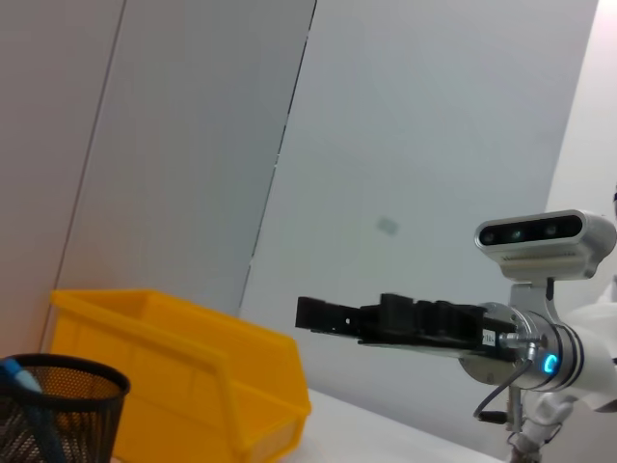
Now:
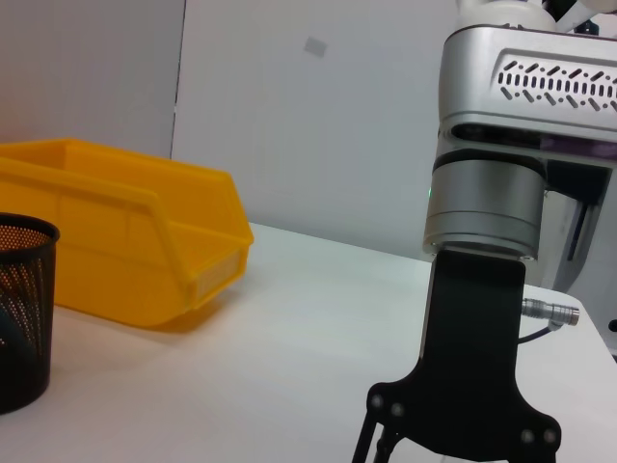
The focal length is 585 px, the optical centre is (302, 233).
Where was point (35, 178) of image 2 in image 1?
[115, 327]
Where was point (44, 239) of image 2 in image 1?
[115, 390]
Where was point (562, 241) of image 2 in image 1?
out of view
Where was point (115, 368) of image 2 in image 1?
out of view
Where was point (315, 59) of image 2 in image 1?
[387, 236]
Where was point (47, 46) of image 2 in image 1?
[148, 208]
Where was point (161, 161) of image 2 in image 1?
[232, 320]
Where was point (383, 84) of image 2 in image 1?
[452, 265]
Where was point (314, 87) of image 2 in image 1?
[384, 261]
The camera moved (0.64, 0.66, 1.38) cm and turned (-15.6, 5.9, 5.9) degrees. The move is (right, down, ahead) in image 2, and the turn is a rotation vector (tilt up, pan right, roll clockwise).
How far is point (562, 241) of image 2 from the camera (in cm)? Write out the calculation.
In image 1: out of view, so can't triangulate
Depth ~ 196.8 cm
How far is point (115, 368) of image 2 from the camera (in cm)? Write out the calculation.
In image 1: out of view, so can't triangulate
Depth ~ 42.4 cm
